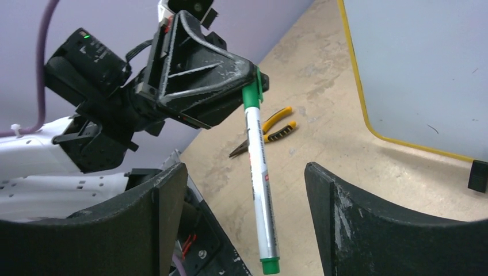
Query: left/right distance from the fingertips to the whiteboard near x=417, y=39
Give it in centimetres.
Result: Looks like 15.0 cm right.
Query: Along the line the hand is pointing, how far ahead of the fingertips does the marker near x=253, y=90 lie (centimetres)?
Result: The marker near x=253, y=90: 6.1 cm.
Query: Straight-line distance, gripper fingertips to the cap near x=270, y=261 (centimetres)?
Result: 4.4 cm.
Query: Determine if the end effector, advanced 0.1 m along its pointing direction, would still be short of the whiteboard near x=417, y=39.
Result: Yes
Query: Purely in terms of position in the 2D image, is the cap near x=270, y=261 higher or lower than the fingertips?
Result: In the 2D image, the cap near x=270, y=261 appears lower than the fingertips.
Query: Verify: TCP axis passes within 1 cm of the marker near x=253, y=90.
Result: No
